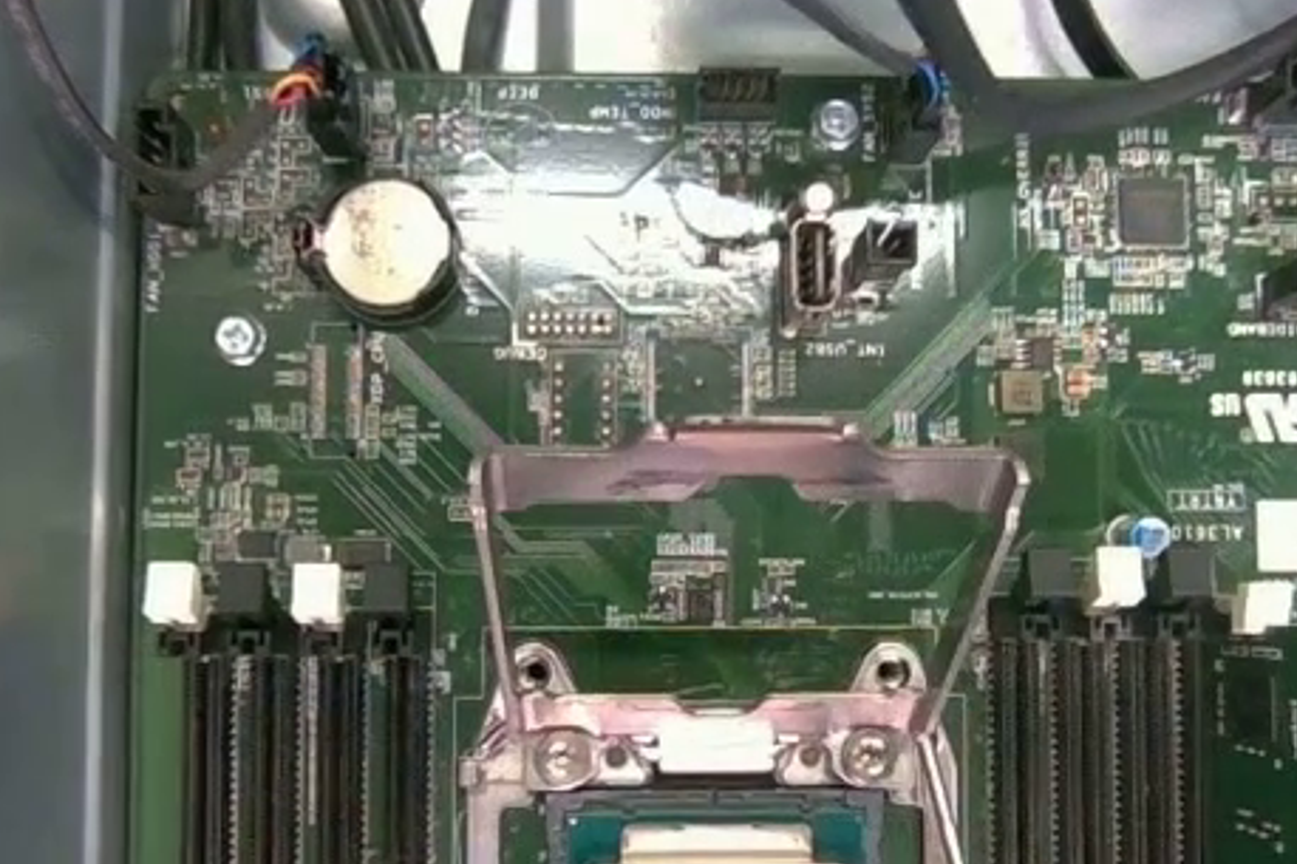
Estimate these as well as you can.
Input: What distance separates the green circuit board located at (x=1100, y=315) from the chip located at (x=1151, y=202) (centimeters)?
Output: 2.1 centimeters.
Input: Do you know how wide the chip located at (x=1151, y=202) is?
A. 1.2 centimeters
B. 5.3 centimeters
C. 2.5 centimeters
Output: A.
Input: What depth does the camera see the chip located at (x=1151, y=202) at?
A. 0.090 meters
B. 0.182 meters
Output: B.
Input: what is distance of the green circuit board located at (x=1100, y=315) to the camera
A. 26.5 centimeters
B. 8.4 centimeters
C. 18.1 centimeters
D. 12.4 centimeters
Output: C.
